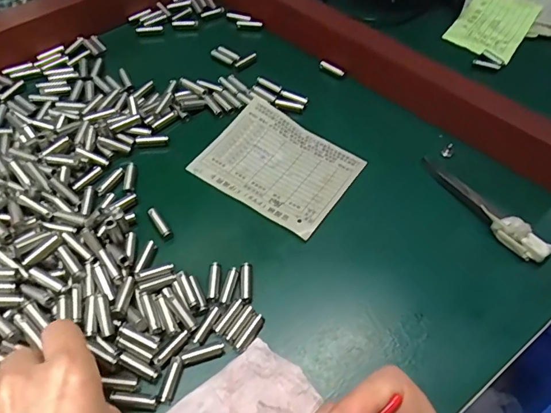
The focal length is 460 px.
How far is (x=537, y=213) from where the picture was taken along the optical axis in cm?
36.3

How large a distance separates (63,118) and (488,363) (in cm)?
33.8

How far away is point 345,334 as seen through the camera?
0.916 feet

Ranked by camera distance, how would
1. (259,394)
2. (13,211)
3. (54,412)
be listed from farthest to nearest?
(13,211)
(259,394)
(54,412)

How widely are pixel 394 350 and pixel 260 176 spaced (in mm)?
154

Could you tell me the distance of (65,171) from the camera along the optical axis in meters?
0.33

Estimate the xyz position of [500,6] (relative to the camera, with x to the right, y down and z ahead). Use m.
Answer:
(0.225, -0.202, 0.461)

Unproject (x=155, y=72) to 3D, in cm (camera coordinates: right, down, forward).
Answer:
(-10.6, -11.8, 40.4)

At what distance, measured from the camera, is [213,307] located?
28.1 cm

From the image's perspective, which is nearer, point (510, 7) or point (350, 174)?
point (350, 174)

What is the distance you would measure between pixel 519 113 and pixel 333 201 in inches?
5.75

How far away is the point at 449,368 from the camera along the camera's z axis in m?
0.27

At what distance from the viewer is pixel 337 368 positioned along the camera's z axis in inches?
10.53

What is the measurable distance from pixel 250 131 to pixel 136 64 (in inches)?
5.17

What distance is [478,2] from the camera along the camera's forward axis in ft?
1.54

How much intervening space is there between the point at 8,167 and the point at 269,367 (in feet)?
0.73

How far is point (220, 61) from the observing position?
41.3 cm

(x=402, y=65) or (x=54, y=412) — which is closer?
(x=54, y=412)

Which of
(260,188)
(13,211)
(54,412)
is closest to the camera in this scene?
(54,412)

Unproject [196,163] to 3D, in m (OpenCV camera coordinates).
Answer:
(-0.060, -0.033, 0.348)

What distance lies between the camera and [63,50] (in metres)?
0.41

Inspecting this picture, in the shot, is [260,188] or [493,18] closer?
[260,188]

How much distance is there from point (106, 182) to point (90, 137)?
0.04 meters
